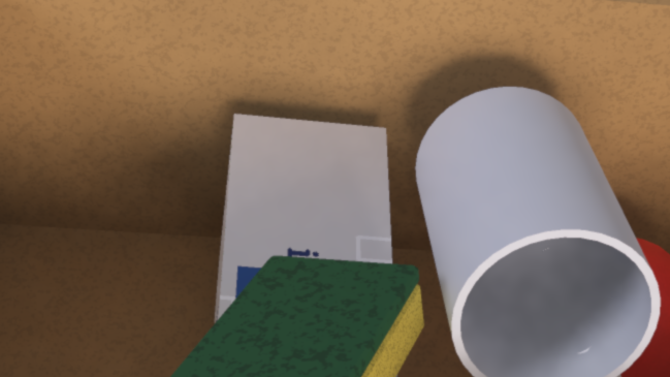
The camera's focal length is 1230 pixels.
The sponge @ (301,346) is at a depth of 38.7 cm.
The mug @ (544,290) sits 48.7 cm from the camera.
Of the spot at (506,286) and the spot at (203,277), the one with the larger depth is the spot at (203,277).
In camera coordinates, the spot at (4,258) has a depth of 59.1 cm.
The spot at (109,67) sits 53.1 cm from the camera.
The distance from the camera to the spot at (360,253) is 48.4 cm.
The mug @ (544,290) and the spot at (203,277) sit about 18.3 cm from each other.
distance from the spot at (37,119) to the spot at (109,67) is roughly 4.8 cm
